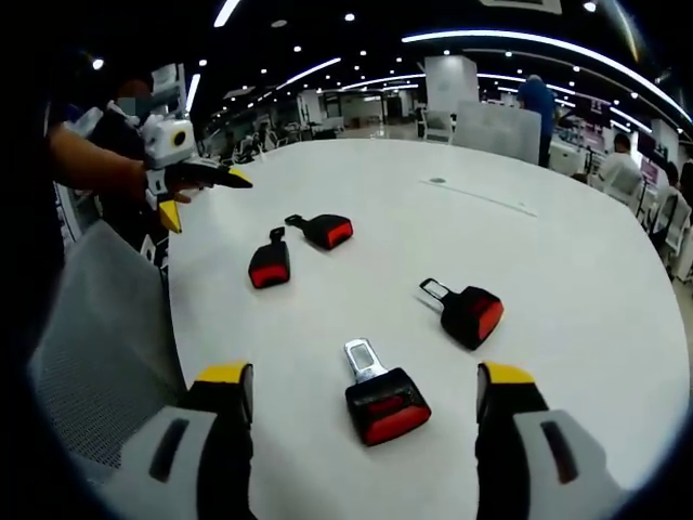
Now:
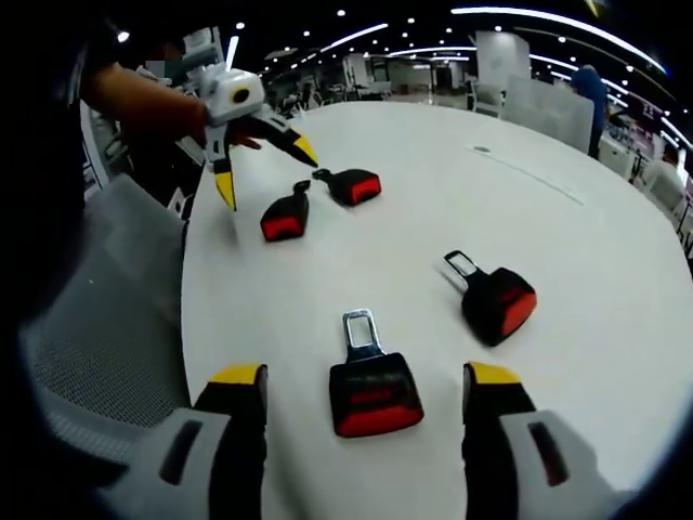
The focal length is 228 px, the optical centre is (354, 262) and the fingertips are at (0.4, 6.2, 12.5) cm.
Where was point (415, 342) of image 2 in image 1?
[409, 359]
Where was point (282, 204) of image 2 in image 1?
[263, 253]
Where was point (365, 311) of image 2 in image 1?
[362, 340]
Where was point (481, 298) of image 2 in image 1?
[456, 314]
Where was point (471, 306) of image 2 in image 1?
[449, 321]
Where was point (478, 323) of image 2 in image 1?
[457, 333]
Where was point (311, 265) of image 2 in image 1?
[302, 307]
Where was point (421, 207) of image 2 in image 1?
[391, 243]
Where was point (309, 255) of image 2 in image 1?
[298, 298]
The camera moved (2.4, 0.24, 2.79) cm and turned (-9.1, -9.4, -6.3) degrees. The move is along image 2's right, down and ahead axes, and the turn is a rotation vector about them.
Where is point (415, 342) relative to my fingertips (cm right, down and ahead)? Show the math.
Same point in image 1: (409, 359)
Lens distortion: small
Without the rotation = (409, 359) rotated by (9.1, 9.4, 6.3) degrees = (437, 330)
Shift in x = 437 - 415 = 22 px
Pixels from centre = 437 - 354 = 83 px
Depth = (focal length × move right - pixels from centre × move ahead) / shift = (228 × 2.4 - 83 × 2.79) / 22 = (547.2 - 231.57) / 22 = 315.63 / 22 = 14.3 cm
Right of the camera ≈ 4.1 cm
Down from the camera ≈ 5.4 cm
From the fingertips = (right, down, depth) - fingertips = (4.1, 5.4, 14.3) - (0.4, 6.2, 12.5) = (3.7, -0.8, 1.8) cm
If I closed now, would that point be between the fingertips? no
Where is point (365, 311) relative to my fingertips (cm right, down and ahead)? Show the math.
Same point in image 1: (362, 340)
Lens distortion: small
Without the rotation = (362, 340) rotated by (9.1, 9.4, 6.3) degrees = (392, 305)
Shift in x = 392 - 365 = 27 px
Pixels from centre = 392 - 354 = 38 px
Depth = (focal length × move right - pixels from centre × move ahead) / shift = (228 × 2.4 - 38 × 2.79) / 27 = (547.2 - 106.02) / 27 = 441.18 / 27 = 16.3 cm
Right of the camera = (x - centre x) × depth / focal length = (365 - 354) × 16.3 / 228 = 0.8 cm
Down from the camera = (y - centre y) × depth / focal length = (311 - 262) × 16.3 / 228 = 3.5 cm
From the fingertips = (right, down, depth) - fingertips = (0.8, 3.5, 16.3) - (0.4, 6.2, 12.5) = (0.4, -2.7, 3.8) cm
If I closed now, would that point be between the fingertips? no
